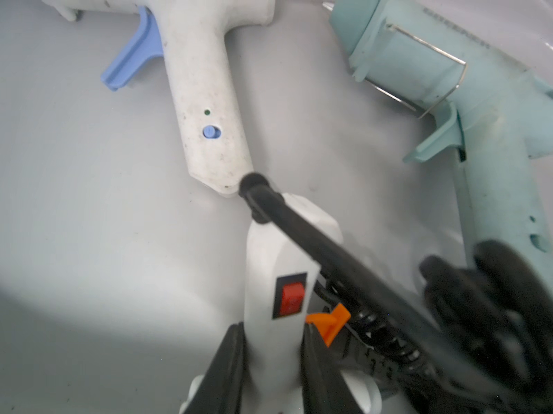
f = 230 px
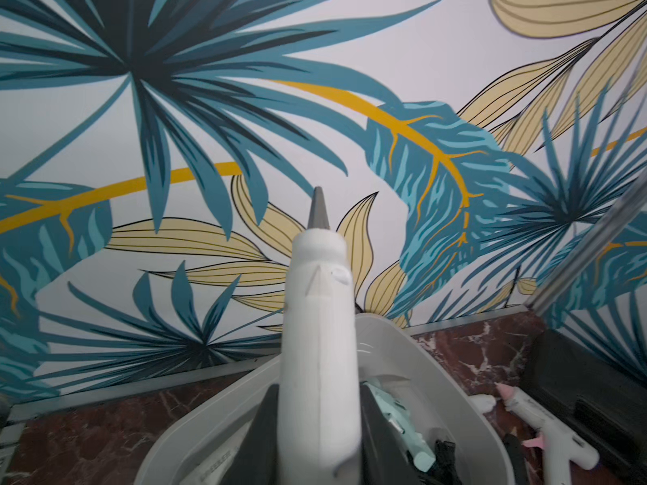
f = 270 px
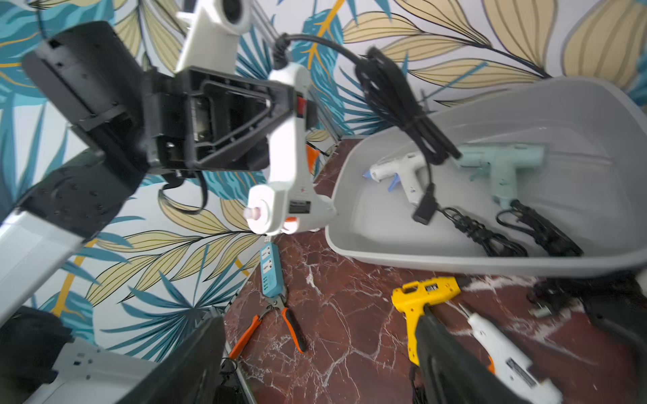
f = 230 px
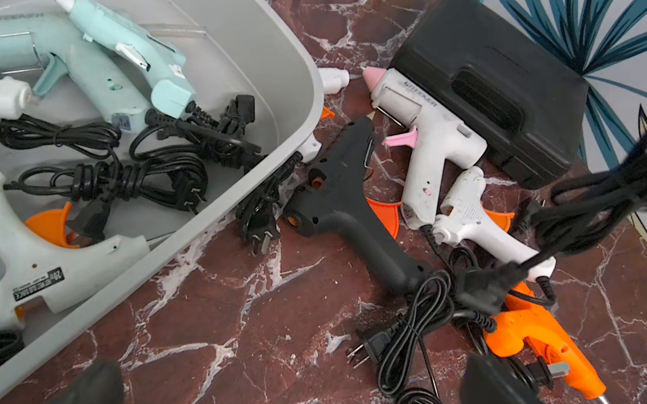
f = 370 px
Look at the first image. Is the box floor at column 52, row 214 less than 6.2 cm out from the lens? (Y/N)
N

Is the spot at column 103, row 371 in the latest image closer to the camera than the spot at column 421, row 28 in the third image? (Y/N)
Y

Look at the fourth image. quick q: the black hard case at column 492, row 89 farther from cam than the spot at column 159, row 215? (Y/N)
Y

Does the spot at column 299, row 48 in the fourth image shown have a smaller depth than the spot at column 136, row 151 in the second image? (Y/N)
N

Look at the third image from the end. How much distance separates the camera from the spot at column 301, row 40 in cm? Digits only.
26.2

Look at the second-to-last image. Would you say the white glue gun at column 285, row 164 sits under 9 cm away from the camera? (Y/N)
N

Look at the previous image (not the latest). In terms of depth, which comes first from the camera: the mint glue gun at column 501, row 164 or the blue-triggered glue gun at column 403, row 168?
mint glue gun

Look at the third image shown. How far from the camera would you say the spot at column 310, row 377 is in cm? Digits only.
43.9

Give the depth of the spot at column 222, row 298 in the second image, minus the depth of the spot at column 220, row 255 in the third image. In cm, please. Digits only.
-30.3

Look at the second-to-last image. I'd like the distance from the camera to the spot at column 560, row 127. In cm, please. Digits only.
40.8

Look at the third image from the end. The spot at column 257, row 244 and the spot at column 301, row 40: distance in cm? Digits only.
23.8

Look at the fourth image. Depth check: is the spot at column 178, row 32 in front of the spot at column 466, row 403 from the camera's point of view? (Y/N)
N

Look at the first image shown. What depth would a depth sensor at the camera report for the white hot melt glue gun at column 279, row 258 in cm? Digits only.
6.6

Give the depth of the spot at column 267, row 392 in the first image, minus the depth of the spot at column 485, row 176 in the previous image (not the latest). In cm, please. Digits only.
-36.3

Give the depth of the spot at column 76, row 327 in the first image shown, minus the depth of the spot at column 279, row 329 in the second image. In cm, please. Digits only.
-39.7

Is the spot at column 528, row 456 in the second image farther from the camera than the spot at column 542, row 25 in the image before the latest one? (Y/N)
Y

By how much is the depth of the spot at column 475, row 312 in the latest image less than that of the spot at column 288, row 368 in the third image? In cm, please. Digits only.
14.1

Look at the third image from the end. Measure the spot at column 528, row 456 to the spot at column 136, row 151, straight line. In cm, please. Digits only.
75.2

